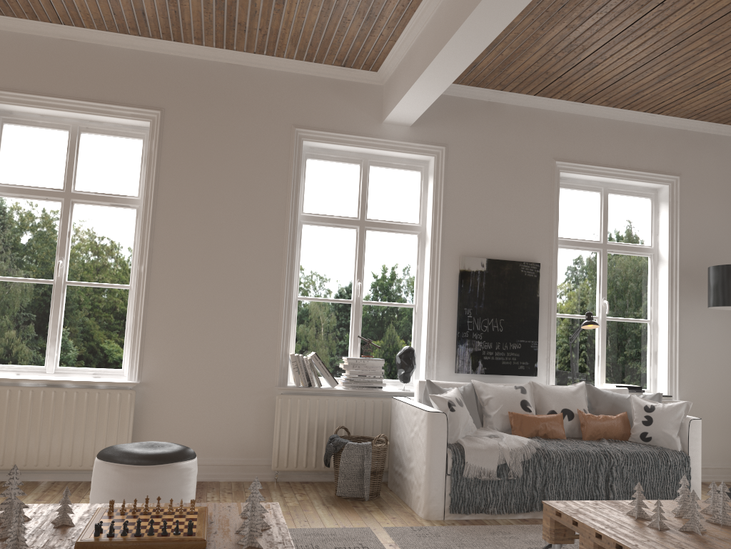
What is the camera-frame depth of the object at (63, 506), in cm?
238.8
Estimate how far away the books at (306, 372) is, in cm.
470.5
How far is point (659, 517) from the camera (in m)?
2.742
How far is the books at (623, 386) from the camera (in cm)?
528.1
